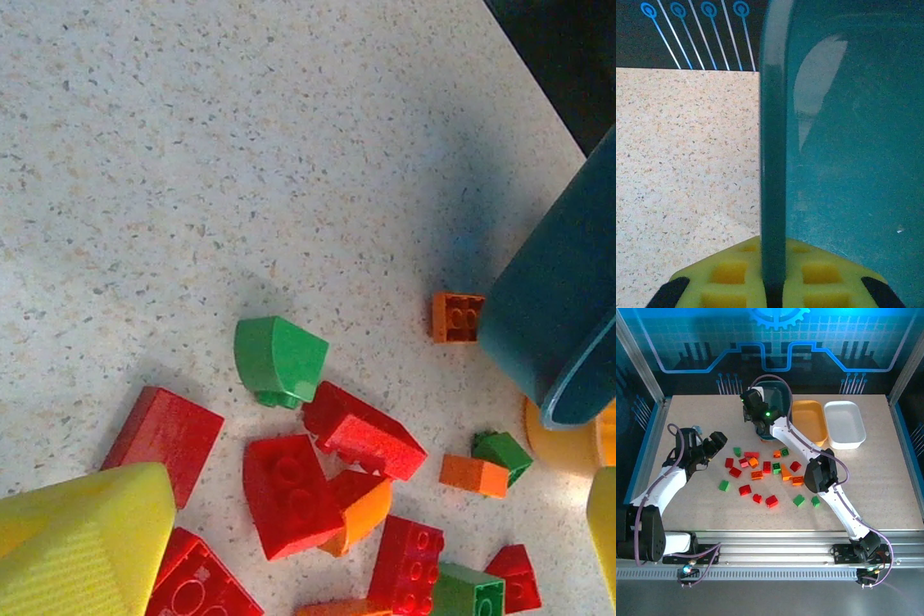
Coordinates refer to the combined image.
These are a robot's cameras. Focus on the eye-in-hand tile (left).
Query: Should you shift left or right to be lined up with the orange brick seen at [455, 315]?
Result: Right.
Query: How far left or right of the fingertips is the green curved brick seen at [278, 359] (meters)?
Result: Left 0.043m.
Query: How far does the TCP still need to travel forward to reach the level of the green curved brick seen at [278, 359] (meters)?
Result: 0.110m.
